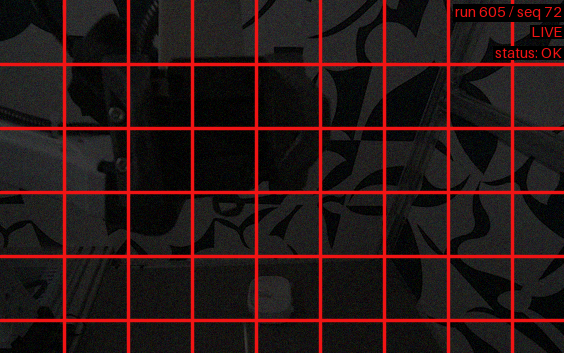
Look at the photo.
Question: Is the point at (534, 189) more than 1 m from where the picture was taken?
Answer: No

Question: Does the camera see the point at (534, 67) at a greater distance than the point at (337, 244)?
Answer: No

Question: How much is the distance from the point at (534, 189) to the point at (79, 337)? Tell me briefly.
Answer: They're about 0.824 m apart.

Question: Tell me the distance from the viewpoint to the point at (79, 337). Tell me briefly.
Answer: Around 0.542 m.

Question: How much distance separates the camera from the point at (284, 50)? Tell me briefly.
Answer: 0.613 m.

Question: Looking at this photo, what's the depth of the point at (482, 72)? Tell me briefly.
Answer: Approximately 0.637 m.

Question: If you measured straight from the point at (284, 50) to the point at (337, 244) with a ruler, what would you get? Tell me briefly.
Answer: Around 0.506 m.

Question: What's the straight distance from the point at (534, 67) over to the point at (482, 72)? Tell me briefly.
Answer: About 0.100 m, straight-line.

